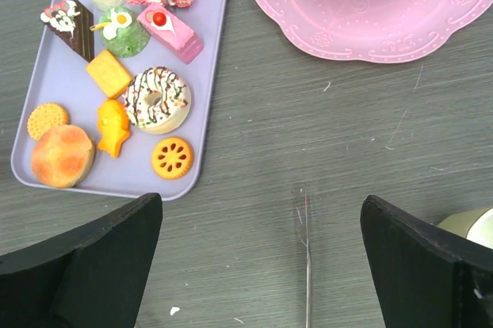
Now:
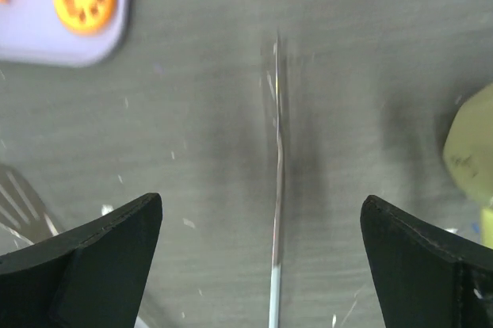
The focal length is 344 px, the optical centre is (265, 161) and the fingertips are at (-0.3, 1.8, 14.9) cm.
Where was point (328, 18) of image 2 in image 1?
[337, 169]
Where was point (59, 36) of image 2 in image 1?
[151, 180]
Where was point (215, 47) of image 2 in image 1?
[260, 188]
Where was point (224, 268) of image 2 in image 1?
out of view
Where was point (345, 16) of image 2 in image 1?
[348, 167]
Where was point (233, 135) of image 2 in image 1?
[272, 251]
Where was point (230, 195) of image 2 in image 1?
[270, 297]
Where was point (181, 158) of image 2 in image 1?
[234, 268]
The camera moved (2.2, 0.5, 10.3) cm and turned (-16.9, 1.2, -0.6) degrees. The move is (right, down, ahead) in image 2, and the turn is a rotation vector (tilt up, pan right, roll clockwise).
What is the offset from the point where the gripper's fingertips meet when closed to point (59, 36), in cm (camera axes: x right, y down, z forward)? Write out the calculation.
In image 1: (151, 180)
Lens distortion: small
With the camera's turn undone = (151, 180) rotated by (16.9, -1.2, 0.6) degrees = (140, 75)
Disparity in x = 140 - 59 = 81 px
Pixels from centre = 140 - 265 = -125 px
Depth = (focal length × move right - pixels from centre × move ahead) / disparity = (344 × 2.2 - (-125) × 10.3) / 81 = (756.8 - (-1287.5)) / 81 = 2044.3 / 81 = 25.2 cm
Right of the camera ≈ -15.3 cm
Down from the camera ≈ -9.3 cm
From the fingertips = (right, down, depth) - fingertips = (-15.3, -9.3, 25.2) - (-0.3, 1.8, 14.9) = (-15.0, -11.1, 10.3) cm
Between the fingers? no
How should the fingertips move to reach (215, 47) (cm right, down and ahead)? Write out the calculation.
In image 1: (260, 188)
Lens distortion: small
With the camera's turn undone = (260, 188) rotated by (16.9, -1.2, 0.6) degrees = (253, 85)
Disparity in x = 253 - 215 = 38 px
Pixels from centre = 253 - 265 = -12 px
Depth = (focal length × move right - pixels from centre × move ahead) / disparity = (344 × 2.2 - (-12) × 10.3) / 38 = (756.8 - (-123.6)) / 38 = 880.4 / 38 = 23.2 cm
Right of the camera = (x - centre x) × depth / focal length = (215 - 265) × 23.2 / 344 = -3.4 cm
Down from the camera = (y - centre y) × depth / focal length = (47 - 161) × 23.2 / 344 = -7.7 cm
From the fingertips = (right, down, depth) - fingertips = (-3.4, -7.7, 23.2) - (-0.3, 1.8, 14.9) = (-3.1, -9.5, 8.3) cm
Between the fingers? no
